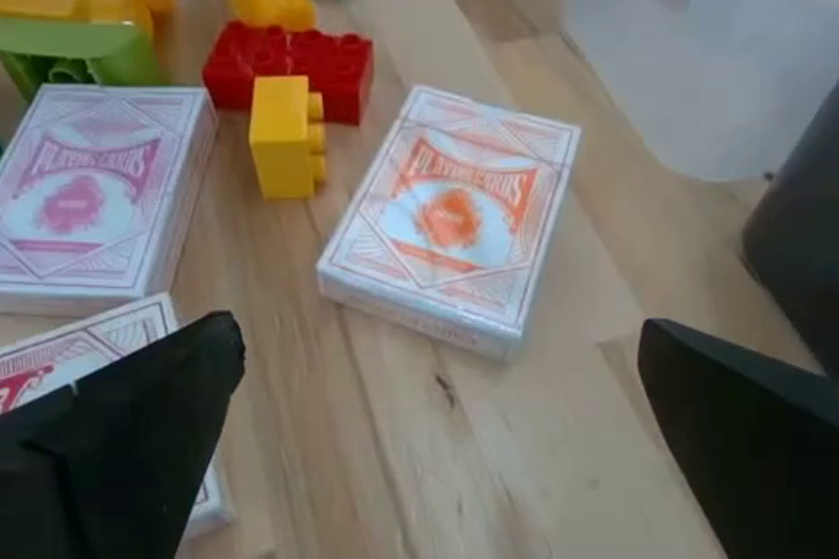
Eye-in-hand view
### Which direction, left or right, would you tug the small yellow block located at (x=285, y=130) to get it nearer the middle of the image?
right

### Which side of the image has the small yellow block located at (x=285, y=130) in it, right or left?
left

